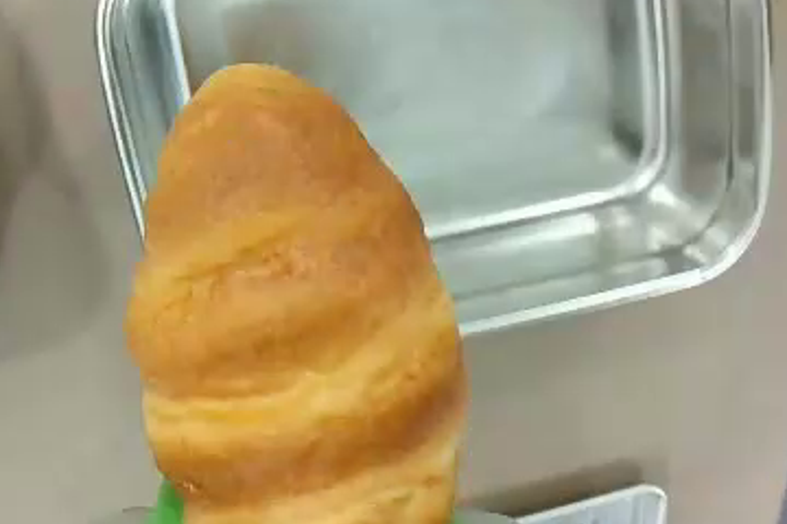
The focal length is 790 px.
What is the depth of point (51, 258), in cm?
26.8
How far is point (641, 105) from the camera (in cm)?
25.7
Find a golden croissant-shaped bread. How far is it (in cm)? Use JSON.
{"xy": [289, 315], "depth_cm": 9.7}
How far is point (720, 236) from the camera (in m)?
0.226
